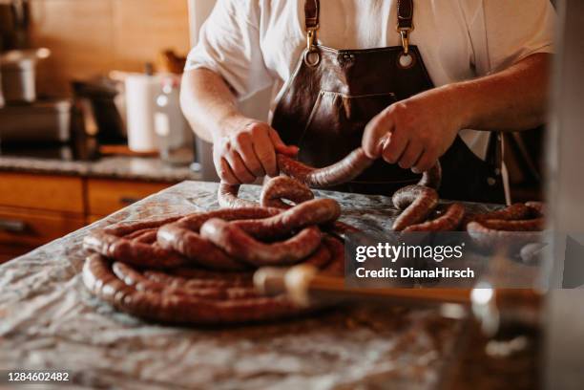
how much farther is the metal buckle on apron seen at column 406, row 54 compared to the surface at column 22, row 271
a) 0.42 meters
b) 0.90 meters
a)

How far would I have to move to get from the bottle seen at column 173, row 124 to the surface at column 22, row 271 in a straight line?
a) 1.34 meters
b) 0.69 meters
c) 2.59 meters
a)

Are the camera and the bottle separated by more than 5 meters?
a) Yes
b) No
b)

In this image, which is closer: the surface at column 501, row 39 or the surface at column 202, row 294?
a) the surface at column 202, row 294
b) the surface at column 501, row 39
a)

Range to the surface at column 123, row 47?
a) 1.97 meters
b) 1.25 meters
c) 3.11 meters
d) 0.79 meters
c)

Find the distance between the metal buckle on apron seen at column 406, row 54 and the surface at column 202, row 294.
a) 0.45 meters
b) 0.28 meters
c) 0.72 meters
c)

